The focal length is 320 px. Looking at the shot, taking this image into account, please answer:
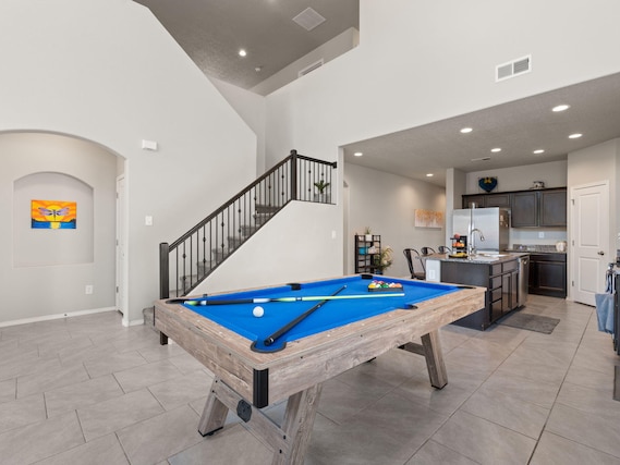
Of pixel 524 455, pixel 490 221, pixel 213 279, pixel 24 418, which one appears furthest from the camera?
pixel 490 221

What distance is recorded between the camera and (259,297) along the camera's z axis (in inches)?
87.2

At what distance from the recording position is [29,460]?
1.76m

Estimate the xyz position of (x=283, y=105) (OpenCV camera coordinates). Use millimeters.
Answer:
(-562, -2732, 6893)

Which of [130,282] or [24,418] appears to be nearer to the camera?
[24,418]

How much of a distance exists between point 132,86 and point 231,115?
5.08ft

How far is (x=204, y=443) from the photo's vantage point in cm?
190

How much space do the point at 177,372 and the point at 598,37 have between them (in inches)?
208

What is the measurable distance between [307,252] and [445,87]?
123 inches

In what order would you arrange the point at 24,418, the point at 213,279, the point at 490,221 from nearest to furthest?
the point at 24,418, the point at 213,279, the point at 490,221

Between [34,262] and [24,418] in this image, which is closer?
[24,418]

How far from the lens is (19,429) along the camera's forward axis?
6.68ft

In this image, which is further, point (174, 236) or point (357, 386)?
point (174, 236)

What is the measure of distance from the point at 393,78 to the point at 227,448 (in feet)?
16.6

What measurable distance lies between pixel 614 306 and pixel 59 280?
22.3ft

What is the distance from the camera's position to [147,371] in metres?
2.89

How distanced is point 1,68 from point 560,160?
945cm

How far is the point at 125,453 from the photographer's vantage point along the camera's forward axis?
1.81m

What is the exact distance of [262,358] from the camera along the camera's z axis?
111cm

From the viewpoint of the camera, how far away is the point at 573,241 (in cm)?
606

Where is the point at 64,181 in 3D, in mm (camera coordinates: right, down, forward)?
(-3692, -771, 4815)

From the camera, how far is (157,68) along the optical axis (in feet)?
15.5

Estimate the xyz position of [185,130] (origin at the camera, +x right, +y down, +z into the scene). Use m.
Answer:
(-1.94, -1.60, 5.00)
